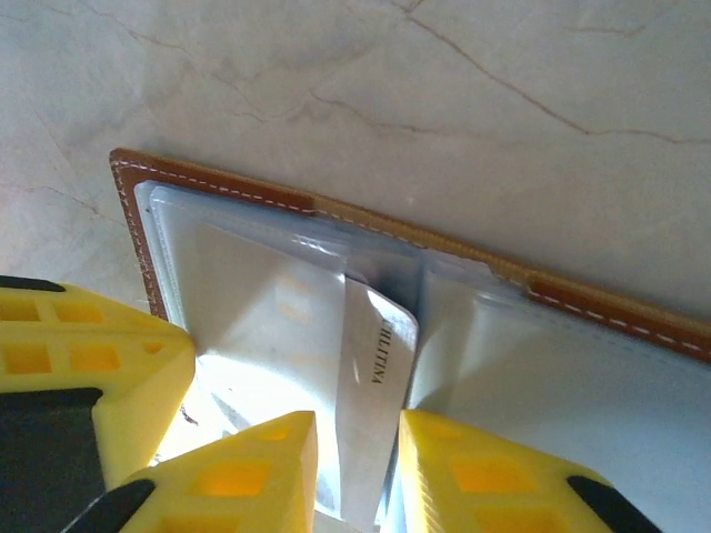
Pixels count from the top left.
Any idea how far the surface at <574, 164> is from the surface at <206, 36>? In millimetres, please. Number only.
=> 69
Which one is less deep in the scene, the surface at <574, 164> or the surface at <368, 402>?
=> surface at <574, 164>
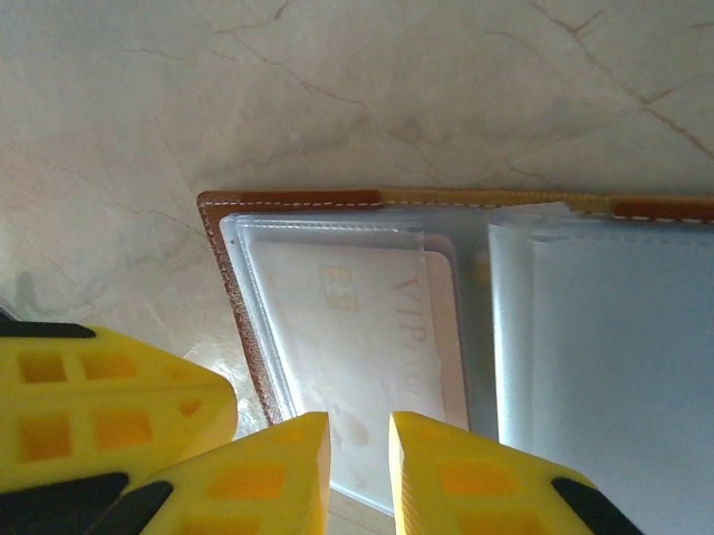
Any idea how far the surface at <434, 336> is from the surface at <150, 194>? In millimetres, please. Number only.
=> 106
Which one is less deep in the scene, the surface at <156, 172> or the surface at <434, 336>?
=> surface at <434, 336>
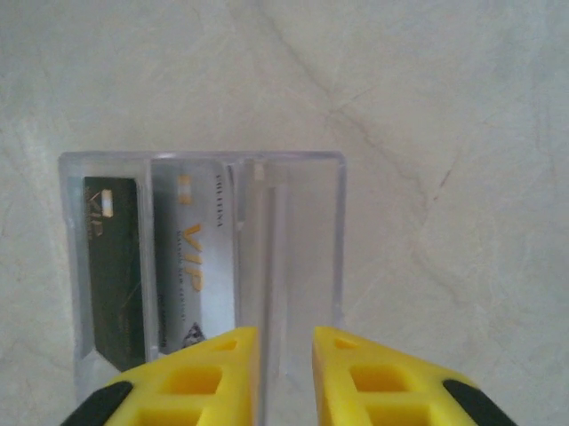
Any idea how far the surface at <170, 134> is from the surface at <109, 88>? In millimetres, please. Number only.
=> 35
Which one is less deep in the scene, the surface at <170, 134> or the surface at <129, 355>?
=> surface at <129, 355>
